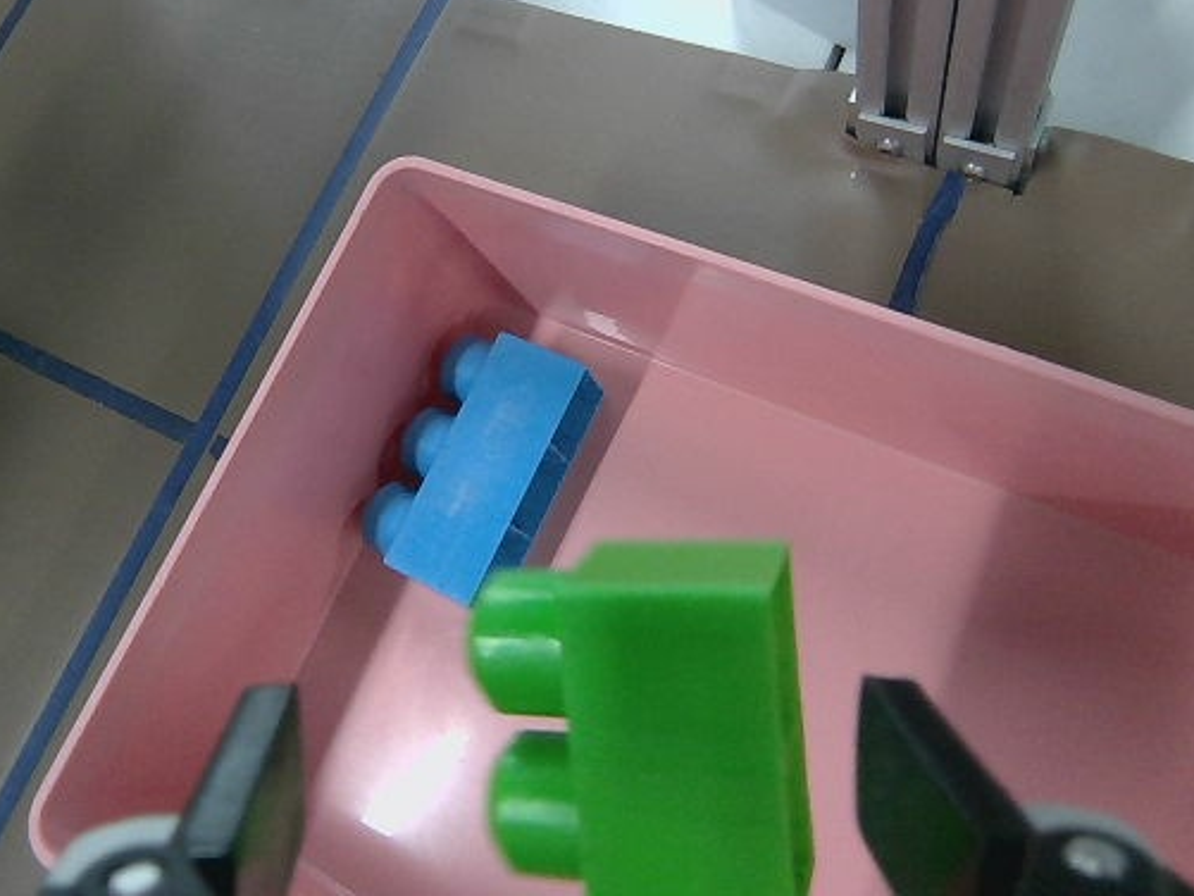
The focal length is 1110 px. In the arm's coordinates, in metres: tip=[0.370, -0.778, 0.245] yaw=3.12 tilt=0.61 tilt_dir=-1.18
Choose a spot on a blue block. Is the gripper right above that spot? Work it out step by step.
Blue block: pixel (492, 461)
Going straight down, the gripper lands at: (575, 723)
Gap right in the image ≈ -0.069 m
Gap up in the image ≈ 0.109 m
Image right, in the arm's axes = (cos(yaw), sin(yaw)) = (cos(3.12), sin(3.12)) = (-1.000, 0.022)
Image up, in the arm's axes = (-sin(yaw), cos(yaw)) = (-0.022, -1.000)
Move = gap right · image right + gap up · image up = -0.069 · (-1.000, 0.022) + 0.109 · (-0.022, -1.000) = (0.067, -0.111) m
Target = tip + move = (0.370, -0.778) + (0.067, -0.111) = (0.437, -0.889) m
Distance to move = √(0.067² + (-0.111)²) = 0.130 m
Lined up (within 0.02 m)? 0.130 ≥ 0.02, so no
